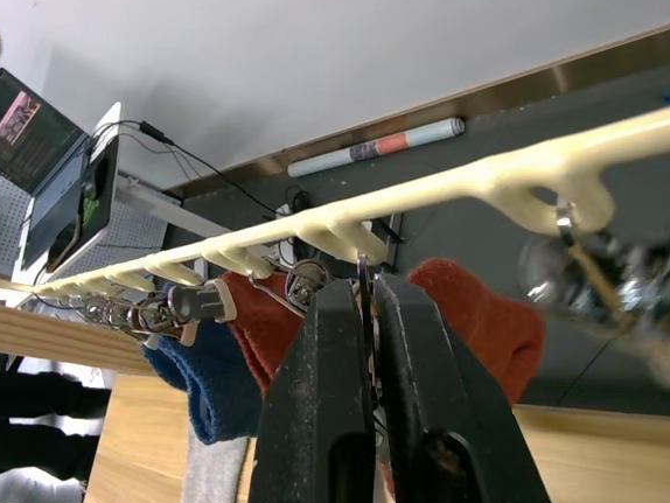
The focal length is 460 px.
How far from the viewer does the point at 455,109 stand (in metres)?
1.09

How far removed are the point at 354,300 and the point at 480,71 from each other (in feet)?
3.33

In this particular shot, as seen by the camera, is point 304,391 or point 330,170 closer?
point 304,391

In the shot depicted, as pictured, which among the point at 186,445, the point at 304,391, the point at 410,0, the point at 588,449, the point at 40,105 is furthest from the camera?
the point at 40,105

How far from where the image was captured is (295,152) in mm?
1410

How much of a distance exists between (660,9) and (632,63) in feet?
0.35

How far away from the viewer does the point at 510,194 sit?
8.8 centimetres

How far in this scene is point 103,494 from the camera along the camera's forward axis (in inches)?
22.46

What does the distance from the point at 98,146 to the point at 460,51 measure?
0.85m

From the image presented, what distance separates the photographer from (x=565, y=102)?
3.188ft

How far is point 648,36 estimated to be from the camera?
32.52 inches

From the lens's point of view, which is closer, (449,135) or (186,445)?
(186,445)

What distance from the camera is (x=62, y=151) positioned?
119.1 cm

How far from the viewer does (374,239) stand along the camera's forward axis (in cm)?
11.5

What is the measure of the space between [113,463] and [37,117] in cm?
94.6

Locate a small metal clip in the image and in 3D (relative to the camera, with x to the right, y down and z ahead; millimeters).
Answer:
[361, 284], at (5, 7, 96)

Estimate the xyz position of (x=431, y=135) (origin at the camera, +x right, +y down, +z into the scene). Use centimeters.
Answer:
(23.9, -28.6, 113.7)

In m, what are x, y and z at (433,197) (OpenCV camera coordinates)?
(0.021, -0.011, 0.096)

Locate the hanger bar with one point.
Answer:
(442,188)
